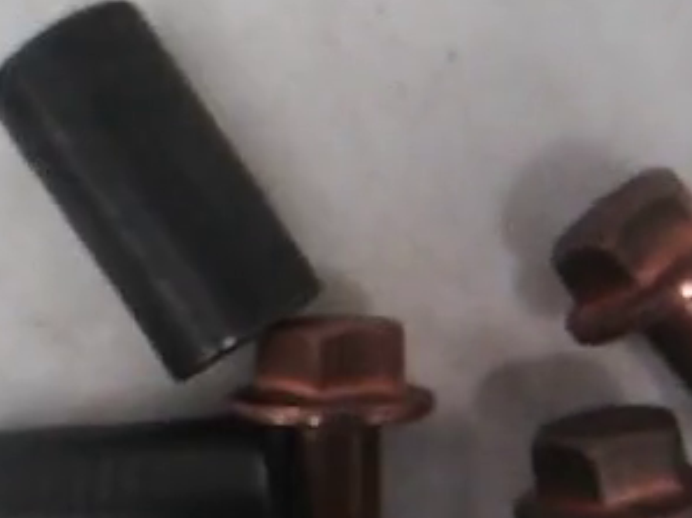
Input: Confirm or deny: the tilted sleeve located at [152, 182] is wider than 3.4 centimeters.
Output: no
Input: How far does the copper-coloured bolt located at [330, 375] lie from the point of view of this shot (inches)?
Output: 4.0 inches
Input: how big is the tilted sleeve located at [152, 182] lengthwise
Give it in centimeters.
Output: 3.2 centimeters
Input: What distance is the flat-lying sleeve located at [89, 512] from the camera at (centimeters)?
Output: 10.1 centimeters
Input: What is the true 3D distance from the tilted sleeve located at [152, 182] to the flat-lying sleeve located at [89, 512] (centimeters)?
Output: 3.0 centimeters
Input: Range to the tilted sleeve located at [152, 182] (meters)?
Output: 0.100 meters
